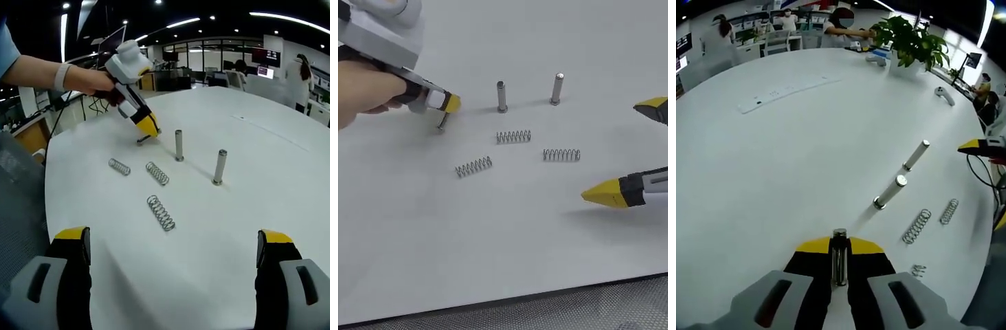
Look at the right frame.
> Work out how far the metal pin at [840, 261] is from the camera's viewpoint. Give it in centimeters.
10.2 cm
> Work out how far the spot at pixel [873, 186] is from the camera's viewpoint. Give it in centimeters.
18.6 cm
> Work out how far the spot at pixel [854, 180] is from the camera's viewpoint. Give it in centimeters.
18.7 cm
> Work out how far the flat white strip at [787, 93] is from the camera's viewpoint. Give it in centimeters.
30.3 cm
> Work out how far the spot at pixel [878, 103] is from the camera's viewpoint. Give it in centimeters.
32.8 cm
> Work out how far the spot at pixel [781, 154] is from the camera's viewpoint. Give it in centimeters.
19.5 cm
